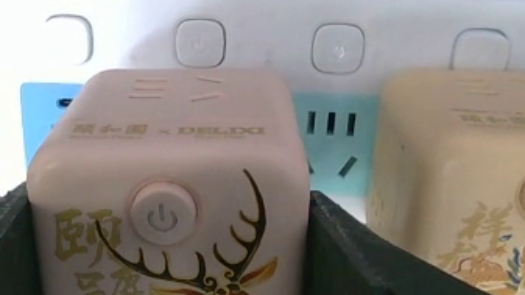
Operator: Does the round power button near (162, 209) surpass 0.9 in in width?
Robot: Nope
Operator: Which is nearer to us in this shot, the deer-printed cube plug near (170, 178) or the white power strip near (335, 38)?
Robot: Closer: the deer-printed cube plug
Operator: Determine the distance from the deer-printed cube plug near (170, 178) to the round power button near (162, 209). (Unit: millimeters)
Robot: Approximately 6 mm.
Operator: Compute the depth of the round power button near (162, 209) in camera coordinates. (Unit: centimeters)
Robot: 12 cm, roughly.
